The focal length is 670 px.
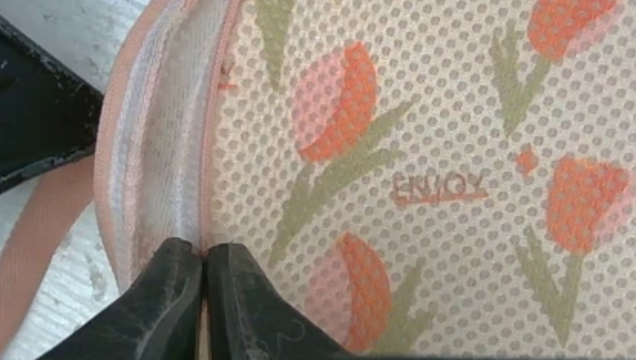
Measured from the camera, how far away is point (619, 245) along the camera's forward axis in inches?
6.42

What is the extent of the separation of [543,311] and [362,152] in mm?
55

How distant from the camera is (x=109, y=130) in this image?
15.2 cm

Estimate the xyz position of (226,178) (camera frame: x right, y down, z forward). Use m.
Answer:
(-0.023, 0.000, 0.160)

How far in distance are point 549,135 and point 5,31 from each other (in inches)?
5.02

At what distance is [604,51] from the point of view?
0.541ft

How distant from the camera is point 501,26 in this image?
0.540 feet

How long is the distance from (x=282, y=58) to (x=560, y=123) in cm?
6.6

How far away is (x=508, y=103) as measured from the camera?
6.49 inches

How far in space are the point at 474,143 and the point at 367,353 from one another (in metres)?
0.056

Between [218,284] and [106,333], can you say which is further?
[218,284]

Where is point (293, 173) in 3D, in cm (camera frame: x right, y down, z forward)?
(-0.6, -0.2, 16.2)

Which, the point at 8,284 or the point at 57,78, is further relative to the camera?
the point at 8,284

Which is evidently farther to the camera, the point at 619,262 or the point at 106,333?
the point at 619,262

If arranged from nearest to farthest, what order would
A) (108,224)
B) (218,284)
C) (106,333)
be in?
(106,333) < (218,284) < (108,224)

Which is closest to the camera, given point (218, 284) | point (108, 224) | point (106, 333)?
point (106, 333)

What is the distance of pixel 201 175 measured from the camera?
0.157m

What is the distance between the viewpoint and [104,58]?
0.188 metres

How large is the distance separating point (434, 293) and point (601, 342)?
0.038 metres

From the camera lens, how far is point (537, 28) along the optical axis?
0.540 ft

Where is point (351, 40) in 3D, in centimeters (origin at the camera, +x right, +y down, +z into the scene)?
(0.7, -3.3, 16.2)

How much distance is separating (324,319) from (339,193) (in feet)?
0.099

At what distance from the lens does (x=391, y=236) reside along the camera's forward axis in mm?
163
